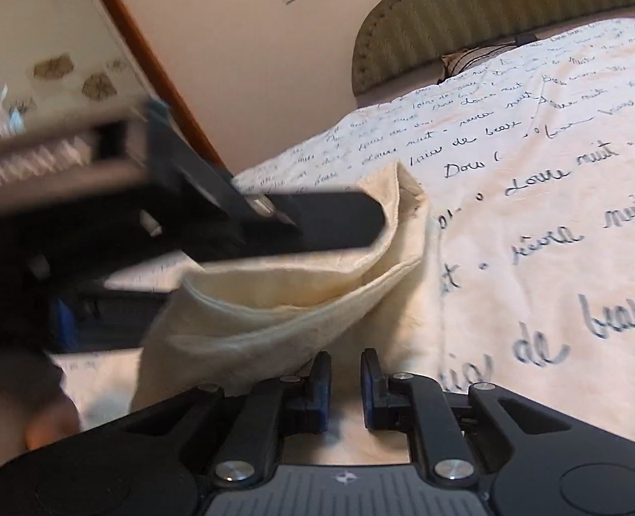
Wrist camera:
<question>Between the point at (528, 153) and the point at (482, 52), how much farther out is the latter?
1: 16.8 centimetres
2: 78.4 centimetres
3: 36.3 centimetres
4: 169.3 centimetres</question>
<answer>2</answer>
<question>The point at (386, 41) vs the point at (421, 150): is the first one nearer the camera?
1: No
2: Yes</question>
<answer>1</answer>
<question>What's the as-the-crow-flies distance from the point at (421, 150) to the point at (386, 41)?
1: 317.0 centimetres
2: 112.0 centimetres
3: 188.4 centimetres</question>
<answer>2</answer>
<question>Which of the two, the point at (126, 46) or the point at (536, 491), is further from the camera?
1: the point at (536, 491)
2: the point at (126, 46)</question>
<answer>2</answer>
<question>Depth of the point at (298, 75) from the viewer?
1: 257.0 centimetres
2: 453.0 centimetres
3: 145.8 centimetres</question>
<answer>3</answer>
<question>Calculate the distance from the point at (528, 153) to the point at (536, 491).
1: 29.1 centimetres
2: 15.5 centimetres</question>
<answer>1</answer>
